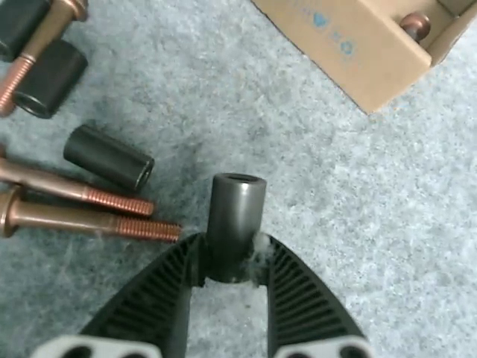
> Identify the one closer to the camera: the black sleeve at column 236, row 215 or the loose sleeve at column 109, row 156.
The black sleeve
> How much jaw opening does the loose sleeve at column 109, row 156 require? (Unit: centimeters)
1.7 centimeters
